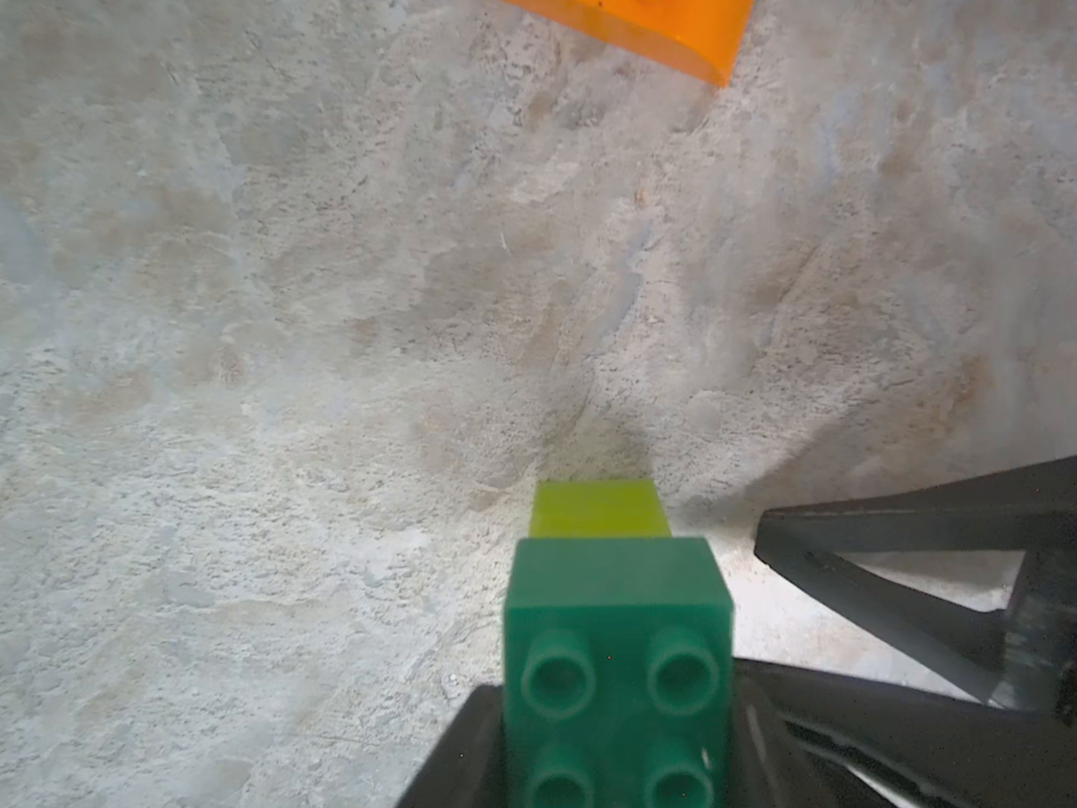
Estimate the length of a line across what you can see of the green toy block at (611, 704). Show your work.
Actual size ≈ 3.0 cm
Opposite edges: (503, 704), (729, 704)
Apparent size = 729 - 503 = 226 px
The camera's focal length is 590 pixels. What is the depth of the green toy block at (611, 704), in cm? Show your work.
Depth = focal length · actual size / apparent size = 590 · 3.0 / 226 = 7.8 cm
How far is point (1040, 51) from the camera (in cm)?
13.5
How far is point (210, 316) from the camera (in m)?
0.14
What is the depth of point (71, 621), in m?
0.15
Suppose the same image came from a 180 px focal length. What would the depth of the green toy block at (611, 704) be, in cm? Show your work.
Depth = focal length · actual size / apparent size = 180 · 3.0 / 226 = 2.4 cm
